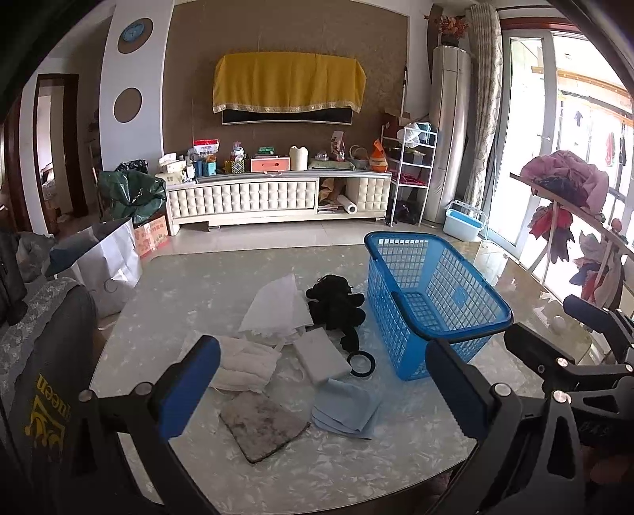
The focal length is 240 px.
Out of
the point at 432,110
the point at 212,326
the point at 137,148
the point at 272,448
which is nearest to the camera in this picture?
the point at 272,448

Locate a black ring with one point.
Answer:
[361,363]

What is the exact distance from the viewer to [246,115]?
5.012ft

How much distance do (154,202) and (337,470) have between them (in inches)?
67.28

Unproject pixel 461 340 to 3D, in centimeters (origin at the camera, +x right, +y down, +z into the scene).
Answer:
(16.3, 8.7, 23.8)

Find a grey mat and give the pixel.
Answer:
(264, 426)

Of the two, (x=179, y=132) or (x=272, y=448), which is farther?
(x=179, y=132)

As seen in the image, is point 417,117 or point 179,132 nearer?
point 179,132

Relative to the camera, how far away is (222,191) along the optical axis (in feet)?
5.07

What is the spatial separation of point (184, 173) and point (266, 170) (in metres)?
0.59

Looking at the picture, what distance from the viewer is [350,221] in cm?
195.5

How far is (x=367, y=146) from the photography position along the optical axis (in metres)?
1.89

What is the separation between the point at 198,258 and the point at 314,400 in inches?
18.48

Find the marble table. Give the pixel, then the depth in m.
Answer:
[198,289], 0.480 m

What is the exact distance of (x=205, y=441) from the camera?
0.22 metres

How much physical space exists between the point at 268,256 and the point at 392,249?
317mm

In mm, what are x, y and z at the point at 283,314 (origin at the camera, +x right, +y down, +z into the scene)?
(-60, 80, 385)

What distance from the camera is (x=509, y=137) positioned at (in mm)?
1442

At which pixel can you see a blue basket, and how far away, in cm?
(430, 301), 45.5 cm

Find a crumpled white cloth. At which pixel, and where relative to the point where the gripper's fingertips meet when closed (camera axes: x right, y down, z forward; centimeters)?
(246, 367), offset (-10.4, 10.9, 18.1)

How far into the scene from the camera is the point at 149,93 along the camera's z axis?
121.3 centimetres

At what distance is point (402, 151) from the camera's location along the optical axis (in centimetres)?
162.4

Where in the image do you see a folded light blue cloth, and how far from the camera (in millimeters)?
(347, 406), 290 millimeters
